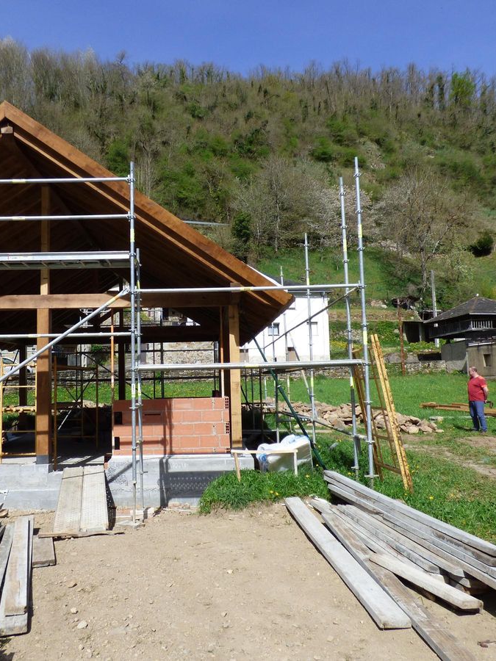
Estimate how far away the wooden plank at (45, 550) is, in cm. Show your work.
Edge pixels: (44, 537), (44, 567)
Actual size ~ 32.3 cm
Size in the image = 567 - 537 = 30 px
Focal length ~ 520 px
Distance from the camera = focal length * actual size / size in the image = 520 * 32.3 / 30 = 559.9 cm
